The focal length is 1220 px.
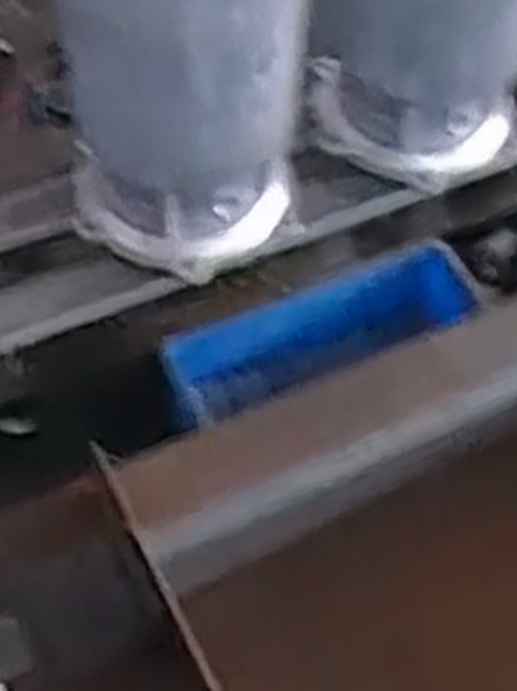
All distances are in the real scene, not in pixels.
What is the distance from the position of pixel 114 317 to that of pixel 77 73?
152mm

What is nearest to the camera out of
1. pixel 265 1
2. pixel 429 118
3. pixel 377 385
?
pixel 265 1

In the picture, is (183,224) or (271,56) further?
(183,224)

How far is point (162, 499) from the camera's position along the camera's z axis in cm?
63.7

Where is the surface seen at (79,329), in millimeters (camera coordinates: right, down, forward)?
(-103, -9, 711)

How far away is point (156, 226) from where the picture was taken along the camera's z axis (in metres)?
0.71

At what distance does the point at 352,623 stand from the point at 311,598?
3.6 cm

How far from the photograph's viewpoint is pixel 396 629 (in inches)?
35.85

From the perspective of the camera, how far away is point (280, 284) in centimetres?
75.1

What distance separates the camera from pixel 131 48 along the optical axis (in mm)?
573

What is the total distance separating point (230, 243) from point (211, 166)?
7.5 cm

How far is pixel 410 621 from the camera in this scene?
90.8 cm

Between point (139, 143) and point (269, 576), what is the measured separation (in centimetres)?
39.1

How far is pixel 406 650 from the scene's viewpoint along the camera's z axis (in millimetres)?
907

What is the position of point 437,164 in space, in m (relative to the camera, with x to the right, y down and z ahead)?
(0.113, -0.114, 0.759)

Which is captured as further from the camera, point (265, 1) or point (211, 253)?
point (211, 253)

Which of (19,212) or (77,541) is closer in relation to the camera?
(77,541)

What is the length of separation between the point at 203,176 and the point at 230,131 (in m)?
0.04

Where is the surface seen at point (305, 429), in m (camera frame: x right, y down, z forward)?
(0.025, 0.044, 0.654)

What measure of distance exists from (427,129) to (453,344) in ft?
0.47

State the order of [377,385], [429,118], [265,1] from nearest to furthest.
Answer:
1. [265,1]
2. [377,385]
3. [429,118]

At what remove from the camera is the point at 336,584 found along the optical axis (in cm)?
90.6

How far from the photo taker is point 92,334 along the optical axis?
0.71 metres
